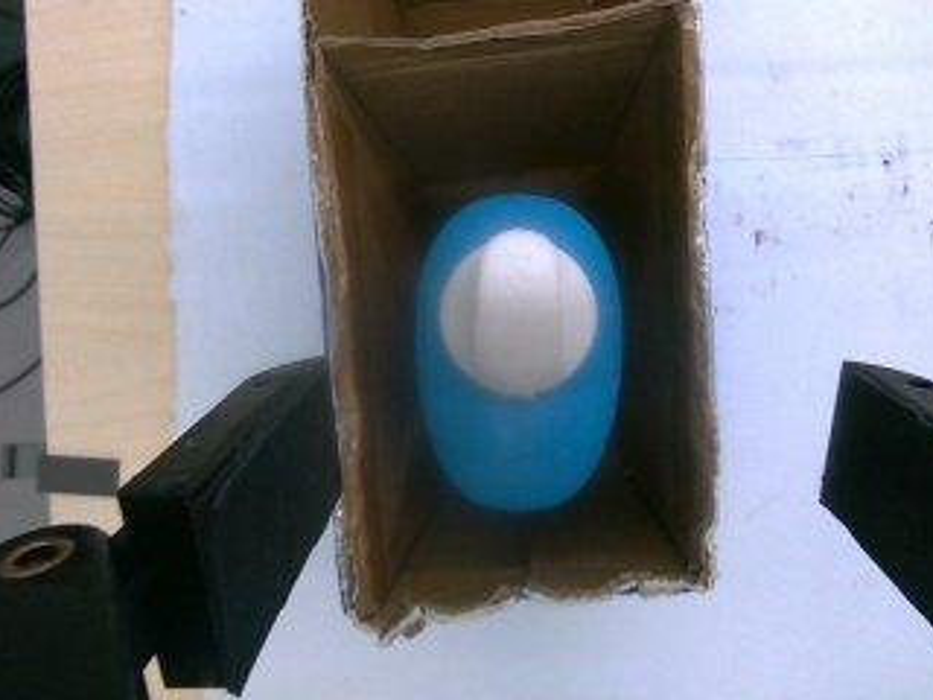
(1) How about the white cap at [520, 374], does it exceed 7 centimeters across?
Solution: Nope.
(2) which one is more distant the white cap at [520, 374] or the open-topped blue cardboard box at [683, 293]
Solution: open-topped blue cardboard box
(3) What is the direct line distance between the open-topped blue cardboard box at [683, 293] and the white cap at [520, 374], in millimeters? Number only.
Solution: 61
